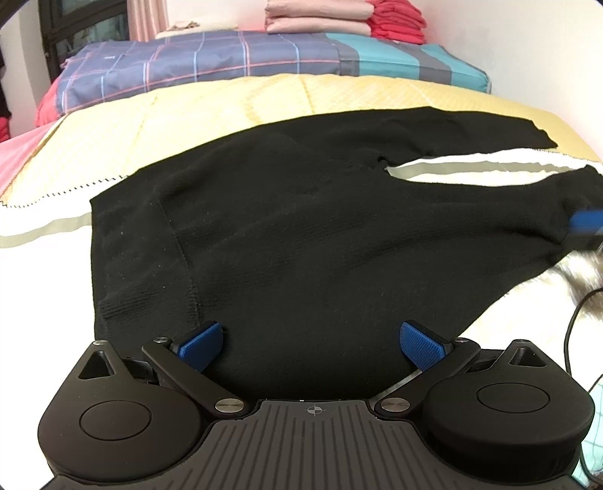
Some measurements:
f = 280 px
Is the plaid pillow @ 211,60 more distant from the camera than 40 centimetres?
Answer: Yep
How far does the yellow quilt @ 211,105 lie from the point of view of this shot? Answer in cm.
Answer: 35.0 centimetres
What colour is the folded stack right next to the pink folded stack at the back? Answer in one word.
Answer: Red
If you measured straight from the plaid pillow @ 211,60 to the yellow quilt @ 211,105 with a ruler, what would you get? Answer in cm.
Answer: 55.1 centimetres
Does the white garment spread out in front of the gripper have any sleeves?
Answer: The garment in front of the gripper is black rather than white, and it does have sleeves.
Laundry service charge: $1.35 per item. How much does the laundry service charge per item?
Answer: The laundry service charges $1.35 per item.
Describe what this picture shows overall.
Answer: A long-sleeved garment is spread out on bedding in a room with pale walls. Plaid and folded fabrics are lined up at the back. A gripper with two fingers reaches in from the bottom edge.
